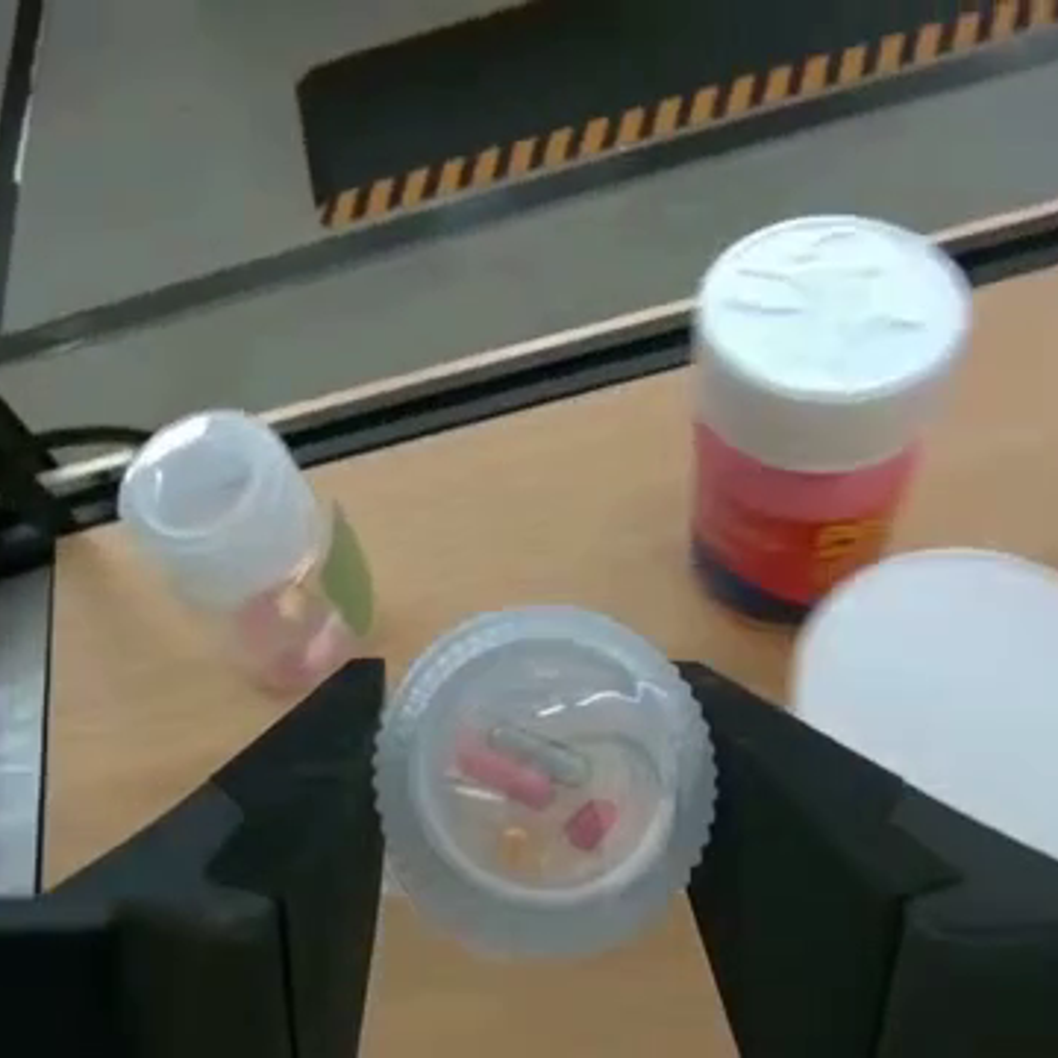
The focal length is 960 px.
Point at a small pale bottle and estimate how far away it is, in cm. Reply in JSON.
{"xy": [233, 527], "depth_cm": 16.7}
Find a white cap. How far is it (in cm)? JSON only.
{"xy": [833, 292], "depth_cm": 14.2}
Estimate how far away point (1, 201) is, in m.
1.716
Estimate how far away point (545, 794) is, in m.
0.090
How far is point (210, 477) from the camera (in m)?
0.170
